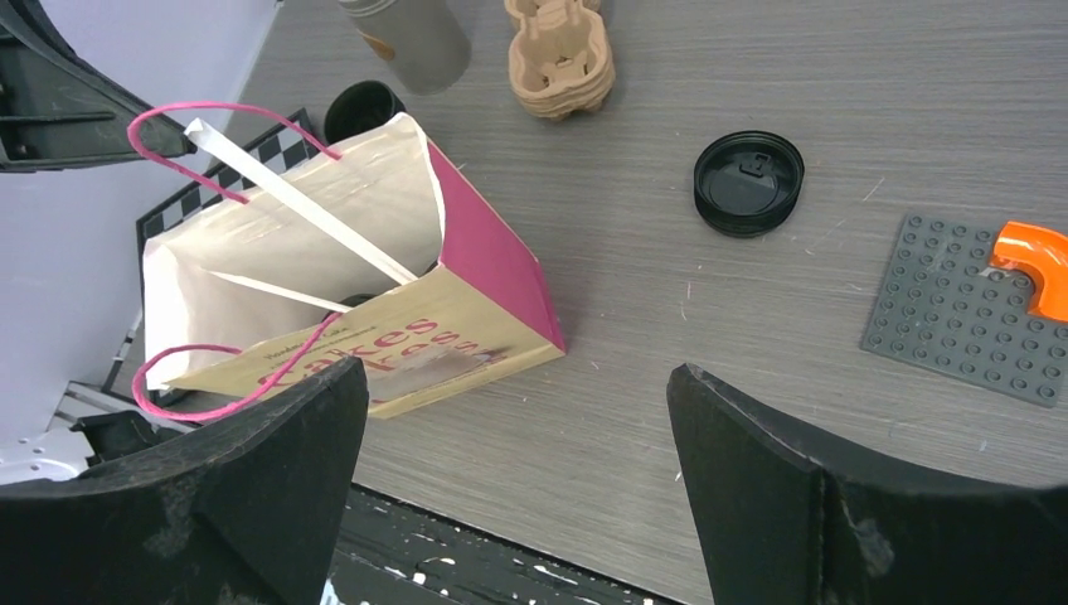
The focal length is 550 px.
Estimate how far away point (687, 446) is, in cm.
13.2
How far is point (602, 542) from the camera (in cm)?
47.6
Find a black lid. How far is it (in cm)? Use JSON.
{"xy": [751, 167], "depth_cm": 49.6}
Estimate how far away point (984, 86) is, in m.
0.486
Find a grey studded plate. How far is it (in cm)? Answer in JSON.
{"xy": [951, 324], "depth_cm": 43.2}
